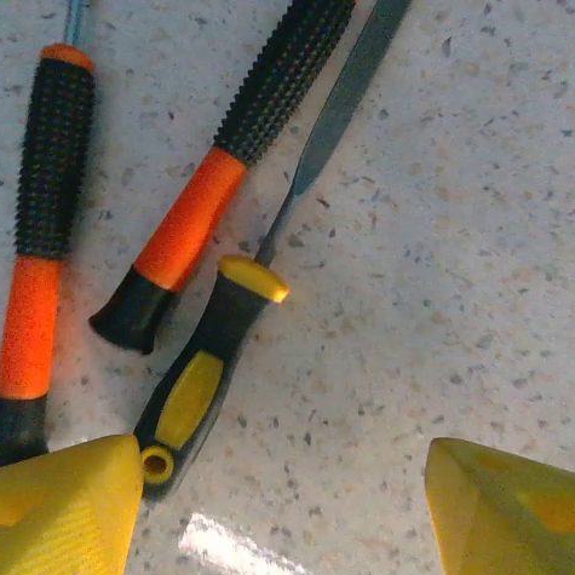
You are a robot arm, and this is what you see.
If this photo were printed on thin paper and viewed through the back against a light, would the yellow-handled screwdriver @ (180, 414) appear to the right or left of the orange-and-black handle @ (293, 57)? Right
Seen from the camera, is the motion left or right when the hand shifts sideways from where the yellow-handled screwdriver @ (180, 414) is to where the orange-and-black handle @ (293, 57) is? Right
